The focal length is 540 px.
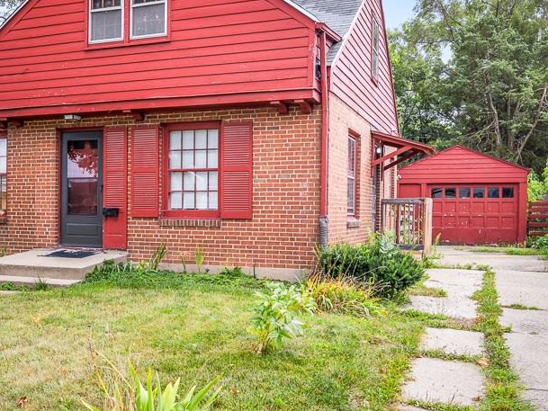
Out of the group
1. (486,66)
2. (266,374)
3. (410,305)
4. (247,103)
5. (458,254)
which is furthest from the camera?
(486,66)

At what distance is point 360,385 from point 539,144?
31.5m

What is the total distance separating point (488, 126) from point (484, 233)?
1351 cm

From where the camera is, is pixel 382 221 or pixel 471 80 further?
pixel 471 80

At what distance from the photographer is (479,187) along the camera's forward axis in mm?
20654

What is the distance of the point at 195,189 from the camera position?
9368mm

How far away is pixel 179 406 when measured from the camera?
255cm

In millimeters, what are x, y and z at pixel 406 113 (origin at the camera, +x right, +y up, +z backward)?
(8011, 5533, -32960)

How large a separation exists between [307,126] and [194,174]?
2.16 metres

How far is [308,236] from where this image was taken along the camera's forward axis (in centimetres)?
861

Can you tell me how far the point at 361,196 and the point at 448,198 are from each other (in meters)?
10.6

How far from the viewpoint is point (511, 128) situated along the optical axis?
99.3 ft

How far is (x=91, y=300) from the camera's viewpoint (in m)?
6.90

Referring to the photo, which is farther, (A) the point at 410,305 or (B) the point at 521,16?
(B) the point at 521,16

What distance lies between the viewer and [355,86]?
10982 millimetres

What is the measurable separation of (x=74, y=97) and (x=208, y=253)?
379cm

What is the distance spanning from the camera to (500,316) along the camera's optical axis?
6.80m

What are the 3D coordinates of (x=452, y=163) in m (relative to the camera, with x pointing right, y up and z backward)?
(6.87, 1.61, -20.98)

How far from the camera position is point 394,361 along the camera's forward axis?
4.58 m

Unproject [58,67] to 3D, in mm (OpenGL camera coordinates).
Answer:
(-3993, 2535, -9900)

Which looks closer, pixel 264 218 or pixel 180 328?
pixel 180 328

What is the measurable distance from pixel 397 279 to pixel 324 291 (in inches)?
55.1

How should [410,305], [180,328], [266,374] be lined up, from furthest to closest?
[410,305] → [180,328] → [266,374]
